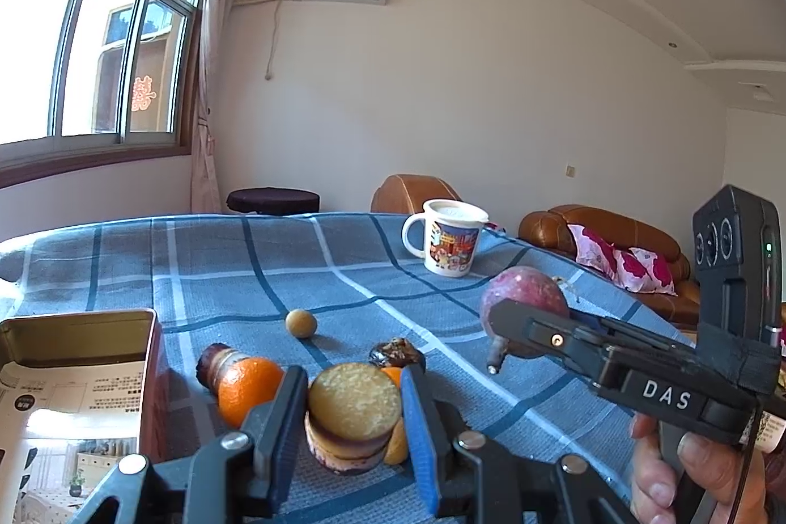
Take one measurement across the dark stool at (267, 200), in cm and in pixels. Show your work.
Real size ≈ 58.3 cm
Edges: (227, 198), (319, 204)
Size in the image = sqrt((319 - 227)^2 + (204 - 198)^2) = 92 px
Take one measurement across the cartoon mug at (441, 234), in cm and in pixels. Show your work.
Real size ≈ 11.3 cm
Edges: (405, 221), (475, 247)
Size in the image = sqrt((475 - 405)^2 + (247 - 221)^2) = 75 px
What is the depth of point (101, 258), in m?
0.342
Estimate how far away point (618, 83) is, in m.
2.041
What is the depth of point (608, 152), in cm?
229.7
